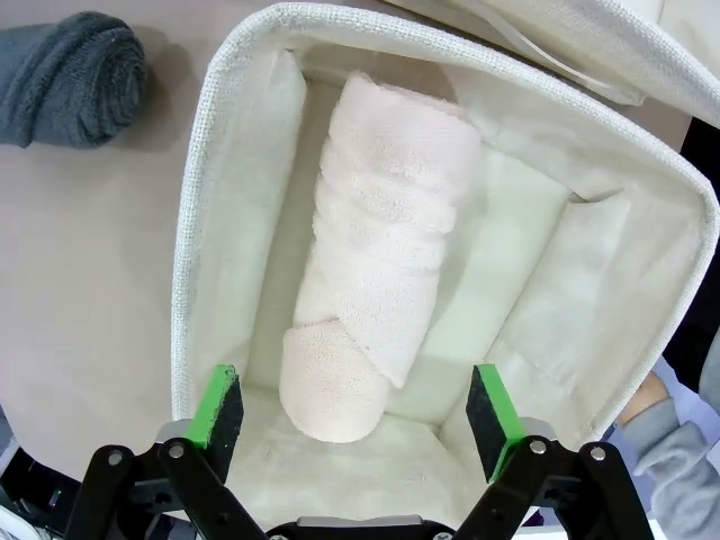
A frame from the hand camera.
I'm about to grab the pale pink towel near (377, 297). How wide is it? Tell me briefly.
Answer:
About 6.7 centimetres.
